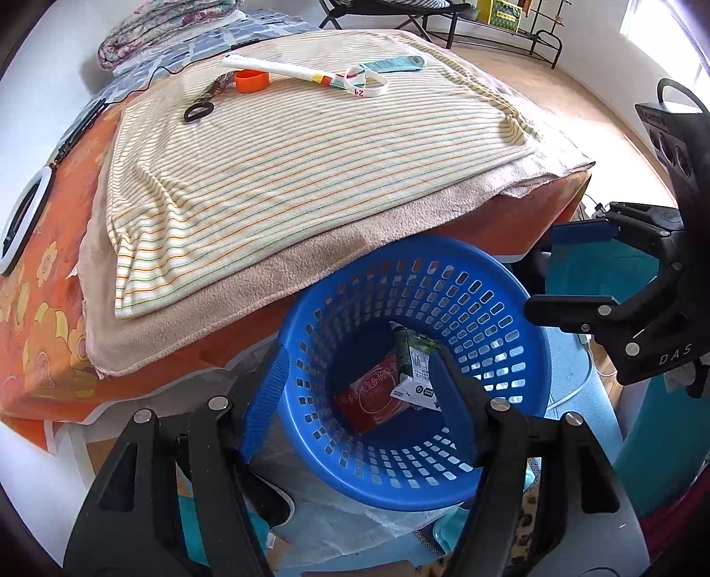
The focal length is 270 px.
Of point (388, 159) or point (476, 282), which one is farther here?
point (476, 282)

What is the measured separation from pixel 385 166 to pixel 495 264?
0.450 ft

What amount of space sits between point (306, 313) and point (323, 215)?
88 millimetres

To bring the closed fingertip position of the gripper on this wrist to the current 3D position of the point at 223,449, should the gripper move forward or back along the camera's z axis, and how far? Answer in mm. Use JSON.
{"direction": "back", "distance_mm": 75}

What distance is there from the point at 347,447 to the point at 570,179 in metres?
0.434

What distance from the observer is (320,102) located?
253 millimetres

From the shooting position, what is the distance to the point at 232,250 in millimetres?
172

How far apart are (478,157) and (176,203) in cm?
27.9

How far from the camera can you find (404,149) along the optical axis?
22.5cm

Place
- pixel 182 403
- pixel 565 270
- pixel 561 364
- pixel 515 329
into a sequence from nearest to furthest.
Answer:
1. pixel 515 329
2. pixel 565 270
3. pixel 182 403
4. pixel 561 364

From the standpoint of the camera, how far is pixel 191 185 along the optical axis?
19.6cm

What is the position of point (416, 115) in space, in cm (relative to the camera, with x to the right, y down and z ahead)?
(6.5, -17.5, 24.9)

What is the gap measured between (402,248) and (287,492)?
0.414 metres

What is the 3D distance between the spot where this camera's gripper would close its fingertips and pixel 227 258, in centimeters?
10.6

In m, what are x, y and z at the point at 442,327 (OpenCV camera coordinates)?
(0.126, 0.070, 0.383)

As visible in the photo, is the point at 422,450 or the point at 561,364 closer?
the point at 422,450

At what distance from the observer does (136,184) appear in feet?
0.650

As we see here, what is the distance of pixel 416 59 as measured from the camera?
311 millimetres

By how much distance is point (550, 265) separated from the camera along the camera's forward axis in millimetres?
390

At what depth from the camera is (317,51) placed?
33.4 centimetres

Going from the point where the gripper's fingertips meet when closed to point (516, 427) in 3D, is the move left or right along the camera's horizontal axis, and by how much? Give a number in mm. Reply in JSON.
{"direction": "right", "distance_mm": 47}

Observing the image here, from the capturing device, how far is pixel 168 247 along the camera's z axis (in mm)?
167

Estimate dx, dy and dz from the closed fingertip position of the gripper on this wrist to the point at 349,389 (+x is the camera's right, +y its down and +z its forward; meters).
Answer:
(-0.010, 0.133, 0.263)

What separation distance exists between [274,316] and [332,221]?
0.104m

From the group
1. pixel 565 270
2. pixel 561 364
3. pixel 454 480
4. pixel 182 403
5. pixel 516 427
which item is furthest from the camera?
pixel 561 364

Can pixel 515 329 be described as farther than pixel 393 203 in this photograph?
Yes

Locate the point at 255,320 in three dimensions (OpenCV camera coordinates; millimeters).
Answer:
(-88, 35, 226)
